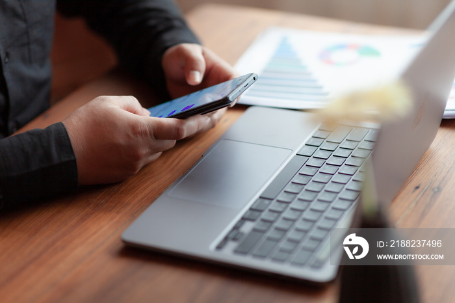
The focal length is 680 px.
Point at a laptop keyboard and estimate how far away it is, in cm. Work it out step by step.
Position in the image: (305, 199)
Endpoints: (255, 256), (367, 129)
Apparent size = √((367 − 255)² + (256 − 129)²) = 169 px
Physical size ≈ 17.7 cm
Depth = focal length × physical size ÷ apparent size = 680 × 17.7 ÷ 169 = 71.2 cm
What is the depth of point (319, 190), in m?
0.720
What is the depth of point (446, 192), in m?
0.747
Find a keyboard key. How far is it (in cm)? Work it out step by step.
Position in the image: (284, 177)
Endpoints: (265, 197), (303, 157)
Apparent size = √((303 − 265)² + (197 − 157)²) = 55 px
Physical size ≈ 6.1 cm
Depth = focal length × physical size ÷ apparent size = 680 × 6.1 ÷ 55 = 75.4 cm
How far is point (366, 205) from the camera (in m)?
0.600
